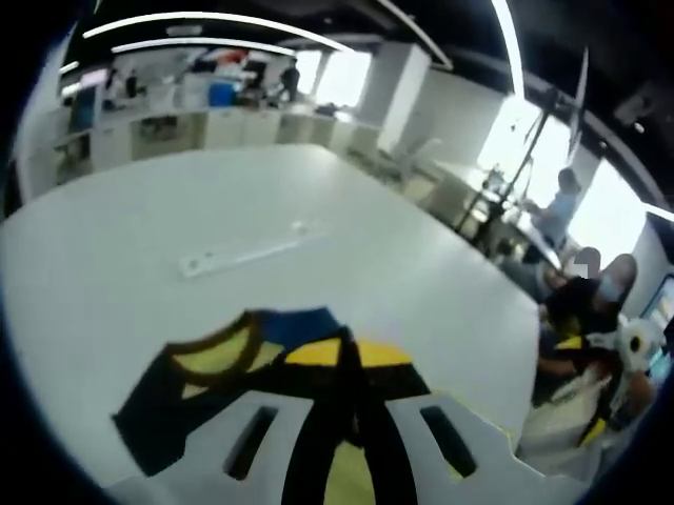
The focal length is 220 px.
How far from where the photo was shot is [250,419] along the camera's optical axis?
46mm

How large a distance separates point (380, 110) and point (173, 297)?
444.4 cm

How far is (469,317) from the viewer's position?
1.306ft

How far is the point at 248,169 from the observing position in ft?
2.005

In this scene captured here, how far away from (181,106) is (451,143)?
4.784 meters

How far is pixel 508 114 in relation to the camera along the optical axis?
3060 mm

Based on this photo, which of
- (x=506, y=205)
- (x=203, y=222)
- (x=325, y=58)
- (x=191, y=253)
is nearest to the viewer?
(x=191, y=253)

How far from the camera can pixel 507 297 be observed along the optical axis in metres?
0.500

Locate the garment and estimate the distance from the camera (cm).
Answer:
[211,379], 18.6 cm

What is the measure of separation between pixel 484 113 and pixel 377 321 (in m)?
5.110

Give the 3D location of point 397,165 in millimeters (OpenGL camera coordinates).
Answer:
(524, 818, -2117)

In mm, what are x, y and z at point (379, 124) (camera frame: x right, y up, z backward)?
(648, 2325, -3785)

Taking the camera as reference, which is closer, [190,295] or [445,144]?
[190,295]

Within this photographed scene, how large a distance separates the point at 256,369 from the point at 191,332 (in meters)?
0.098

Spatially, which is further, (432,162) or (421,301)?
(432,162)

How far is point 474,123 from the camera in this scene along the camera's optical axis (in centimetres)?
363.0

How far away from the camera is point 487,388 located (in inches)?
10.54

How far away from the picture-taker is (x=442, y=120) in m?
4.029

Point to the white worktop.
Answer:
(125, 264)
